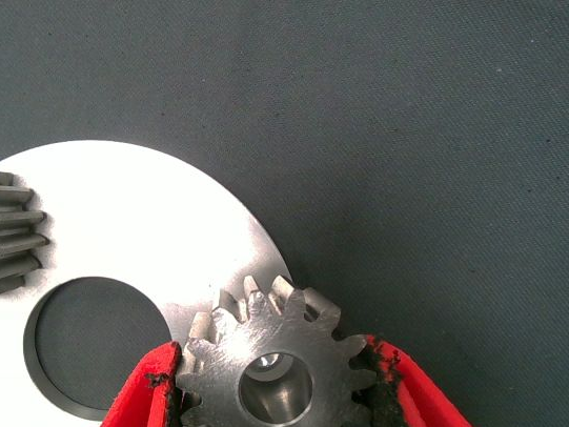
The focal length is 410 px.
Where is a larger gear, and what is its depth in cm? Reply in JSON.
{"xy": [222, 358], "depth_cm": 8.1}
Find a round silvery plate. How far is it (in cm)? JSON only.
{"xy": [159, 231], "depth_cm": 13.2}
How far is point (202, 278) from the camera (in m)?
0.13
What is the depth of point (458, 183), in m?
0.14
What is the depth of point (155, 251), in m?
0.13
